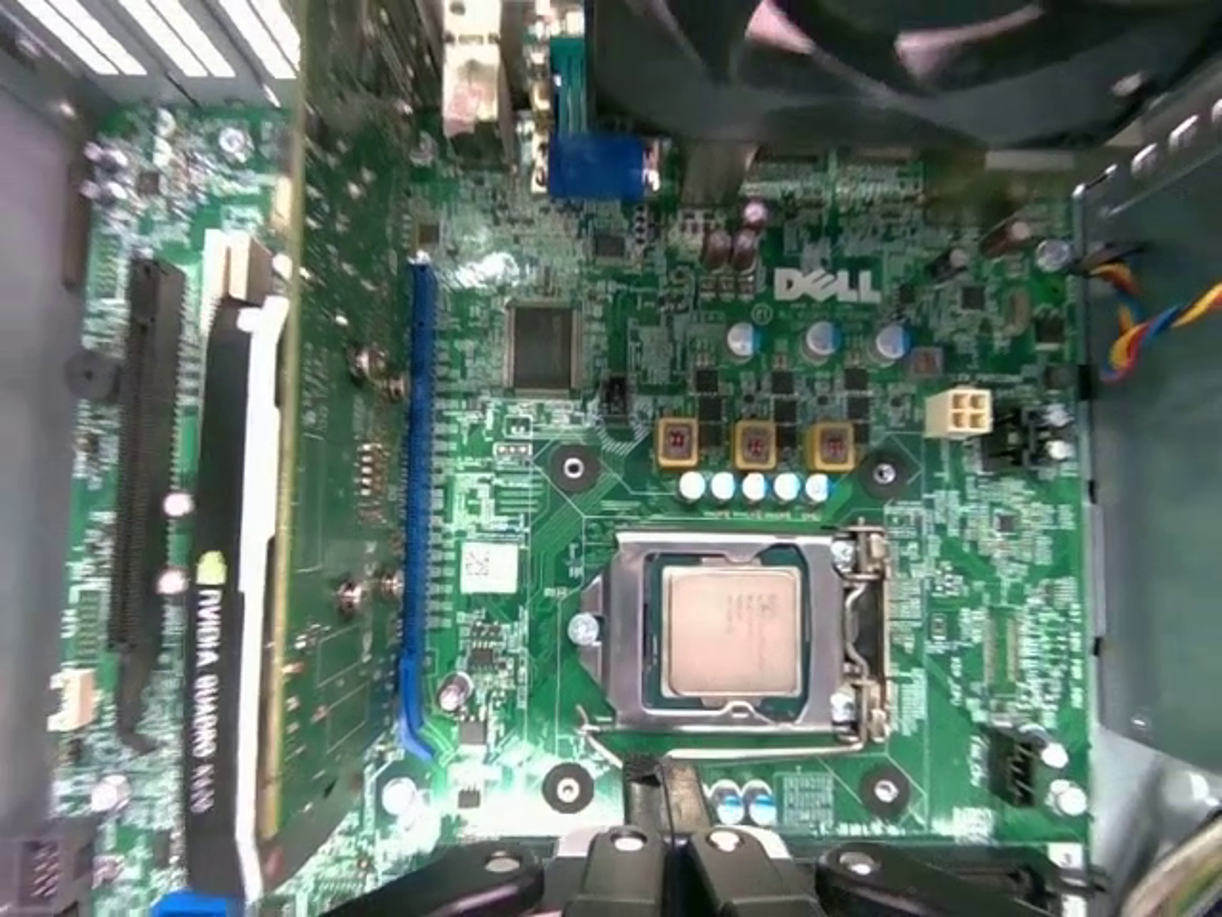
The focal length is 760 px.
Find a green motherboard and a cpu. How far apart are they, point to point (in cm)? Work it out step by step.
Green motherboard: pixel (938, 633), depth: about 18.1 cm
Cpu: pixel (736, 633), depth: about 17.5 cm
Offset across the image: about 5.0 cm
Depth offset = 18.1 - 17.5 = 0.6 cm
Distance = sqrt(offset across the image^2 + depth offset^2) = sqrt(5.0^2 + 0.6^2) = 5.0 cm
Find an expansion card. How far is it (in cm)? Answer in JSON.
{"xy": [220, 633], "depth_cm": 10.7}
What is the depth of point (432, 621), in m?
0.177
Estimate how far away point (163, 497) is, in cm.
17.2
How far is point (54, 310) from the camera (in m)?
0.178
